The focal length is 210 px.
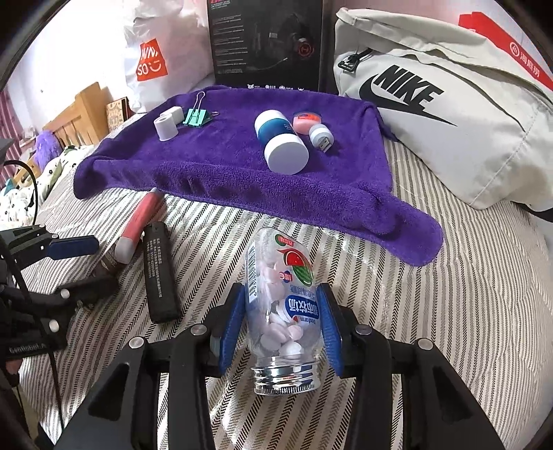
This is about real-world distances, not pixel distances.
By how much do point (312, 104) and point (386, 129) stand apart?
4.19 inches

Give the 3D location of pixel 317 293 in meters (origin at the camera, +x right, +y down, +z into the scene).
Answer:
(0.019, 0.030, 0.106)

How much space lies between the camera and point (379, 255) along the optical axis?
0.14 metres

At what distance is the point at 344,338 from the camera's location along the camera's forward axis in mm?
73

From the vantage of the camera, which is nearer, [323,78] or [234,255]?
[234,255]

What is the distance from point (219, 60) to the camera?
0.959ft

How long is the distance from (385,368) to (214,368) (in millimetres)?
58

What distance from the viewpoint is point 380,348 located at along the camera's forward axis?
6.3 centimetres

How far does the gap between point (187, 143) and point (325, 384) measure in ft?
0.91

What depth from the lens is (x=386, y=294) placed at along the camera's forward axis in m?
0.12

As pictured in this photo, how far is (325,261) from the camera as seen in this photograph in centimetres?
13.8

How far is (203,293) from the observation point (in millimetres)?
126

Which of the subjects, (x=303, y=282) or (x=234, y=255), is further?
(x=234, y=255)

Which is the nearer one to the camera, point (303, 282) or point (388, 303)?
point (303, 282)

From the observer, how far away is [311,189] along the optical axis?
0.416 ft

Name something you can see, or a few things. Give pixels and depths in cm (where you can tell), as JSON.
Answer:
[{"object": "black headset box", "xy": [266, 41]}, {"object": "wooden headboard", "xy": [80, 121]}, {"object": "pink jar", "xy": [306, 121], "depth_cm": 21.6}, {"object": "small USB light", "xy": [319, 135], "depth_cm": 19.3}, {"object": "Nike bag", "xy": [431, 114], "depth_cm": 15.8}, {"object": "clear candy bottle", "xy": [280, 297]}]

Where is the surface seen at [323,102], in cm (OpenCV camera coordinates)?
(5.9, -18.2, 24.7)

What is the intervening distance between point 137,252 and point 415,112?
30.9 centimetres
